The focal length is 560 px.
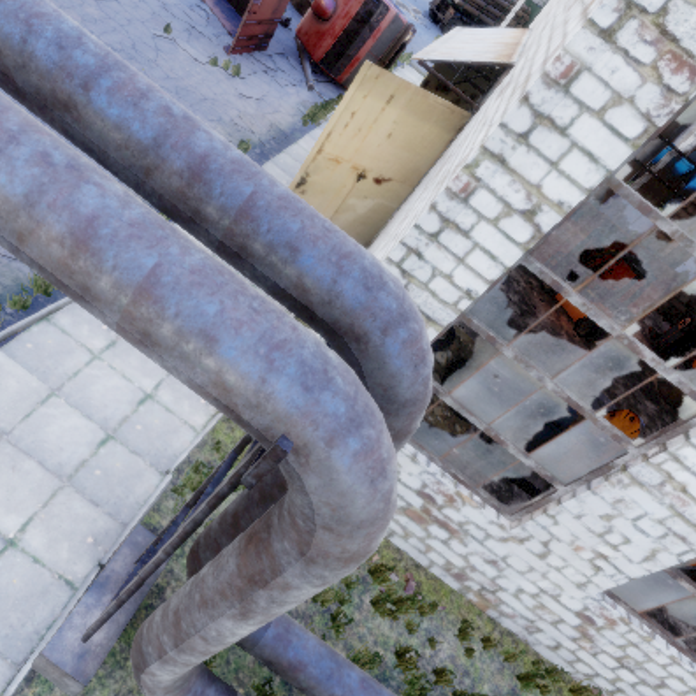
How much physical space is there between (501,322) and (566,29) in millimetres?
10514

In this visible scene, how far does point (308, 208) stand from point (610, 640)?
353 inches

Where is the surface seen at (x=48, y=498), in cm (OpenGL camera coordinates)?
(-380, -190, -653)

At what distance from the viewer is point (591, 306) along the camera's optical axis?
6.72 meters

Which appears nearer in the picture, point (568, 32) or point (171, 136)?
point (171, 136)

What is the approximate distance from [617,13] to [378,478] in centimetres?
466

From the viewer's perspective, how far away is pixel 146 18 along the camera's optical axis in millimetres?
16781

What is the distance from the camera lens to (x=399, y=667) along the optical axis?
782 cm

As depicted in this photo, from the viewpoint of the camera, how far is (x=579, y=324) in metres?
18.7

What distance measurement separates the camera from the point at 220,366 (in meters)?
2.44

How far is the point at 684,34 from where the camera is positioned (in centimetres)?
520

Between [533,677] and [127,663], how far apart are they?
648 cm

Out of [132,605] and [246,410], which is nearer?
[246,410]

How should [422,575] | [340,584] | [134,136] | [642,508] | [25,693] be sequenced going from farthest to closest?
1. [422,575]
2. [340,584]
3. [642,508]
4. [25,693]
5. [134,136]

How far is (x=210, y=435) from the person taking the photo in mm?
8627

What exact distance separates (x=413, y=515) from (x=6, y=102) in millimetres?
7959

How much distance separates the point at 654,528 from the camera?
25.6 feet

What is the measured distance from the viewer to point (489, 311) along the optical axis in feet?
54.3

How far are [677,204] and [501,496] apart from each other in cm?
3810

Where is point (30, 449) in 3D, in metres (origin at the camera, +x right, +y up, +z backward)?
(-4.17, -1.33, -6.78)

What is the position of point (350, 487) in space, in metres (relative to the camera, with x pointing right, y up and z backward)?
(0.00, -0.67, -2.64)

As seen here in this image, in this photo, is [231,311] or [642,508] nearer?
[231,311]

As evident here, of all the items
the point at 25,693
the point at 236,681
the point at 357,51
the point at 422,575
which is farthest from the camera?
the point at 357,51
